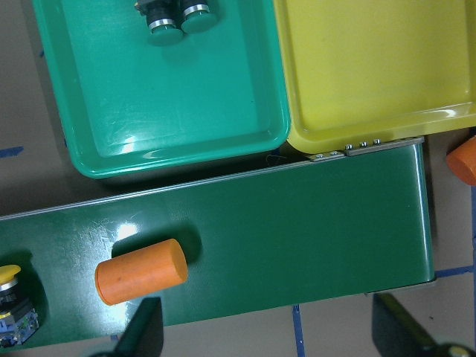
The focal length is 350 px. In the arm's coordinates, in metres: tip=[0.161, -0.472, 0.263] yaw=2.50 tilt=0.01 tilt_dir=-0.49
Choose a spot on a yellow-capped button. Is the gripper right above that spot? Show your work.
Yellow-capped button: pixel (9, 271)
Where the gripper would land: (253, 213)
Error right in the image ≈ -0.250 m
Error up in the image ≈ -0.055 m
Image right, in the arm's axes = (cos(yaw), sin(yaw)) = (cos(2.50), sin(2.50)) = (-0.801, 0.598)
Image up, in the arm's axes = (-sin(yaw), cos(yaw)) = (-0.598, -0.801)
Move = error right · image right + error up · image up = -0.250 · (-0.801, 0.598) + (-0.055) · (-0.598, -0.801) = (0.233, -0.105) m
Target = tip + move = (0.161, -0.472) + (0.233, -0.105) = (0.394, -0.577) m
Length of the move = √(0.233² + (-0.105)²) = 0.256 m
Lined up (within 0.02 m)? 0.256 ≥ 0.02, so no
